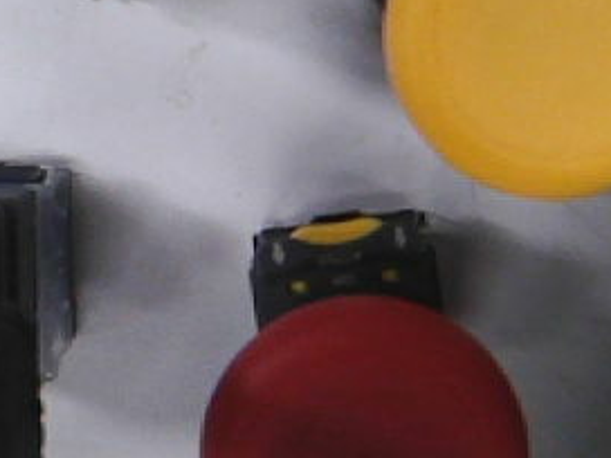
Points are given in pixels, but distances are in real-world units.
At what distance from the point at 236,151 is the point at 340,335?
3.07 inches

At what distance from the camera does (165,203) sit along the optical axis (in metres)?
0.20

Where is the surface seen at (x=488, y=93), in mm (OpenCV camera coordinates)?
(21, -15, 123)

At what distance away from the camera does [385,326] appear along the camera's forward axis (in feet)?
0.42

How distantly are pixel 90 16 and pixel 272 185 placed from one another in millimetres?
45

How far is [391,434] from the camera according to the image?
0.425 feet

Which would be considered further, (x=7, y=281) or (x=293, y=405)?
(x=7, y=281)

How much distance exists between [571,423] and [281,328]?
0.314 feet

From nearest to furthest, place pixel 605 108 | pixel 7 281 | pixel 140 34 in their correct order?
pixel 605 108
pixel 7 281
pixel 140 34

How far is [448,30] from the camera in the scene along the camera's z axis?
0.400 ft

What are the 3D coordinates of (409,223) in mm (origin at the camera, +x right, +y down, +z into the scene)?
(16, -1, 170)

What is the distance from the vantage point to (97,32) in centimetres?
19.7

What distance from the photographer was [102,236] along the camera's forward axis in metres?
0.20

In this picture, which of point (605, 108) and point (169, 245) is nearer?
point (605, 108)

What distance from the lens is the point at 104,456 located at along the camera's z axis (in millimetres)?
211

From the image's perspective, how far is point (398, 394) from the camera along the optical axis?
0.13 metres

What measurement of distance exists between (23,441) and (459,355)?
49mm

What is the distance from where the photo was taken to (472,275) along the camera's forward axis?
20.4 centimetres

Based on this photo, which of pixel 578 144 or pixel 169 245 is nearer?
pixel 578 144

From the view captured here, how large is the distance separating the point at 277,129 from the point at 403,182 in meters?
0.03

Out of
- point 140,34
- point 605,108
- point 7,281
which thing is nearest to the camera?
point 605,108

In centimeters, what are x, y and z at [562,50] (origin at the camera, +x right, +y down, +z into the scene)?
(2.9, -2.0, 12.2)

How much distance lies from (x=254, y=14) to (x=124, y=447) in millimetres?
84
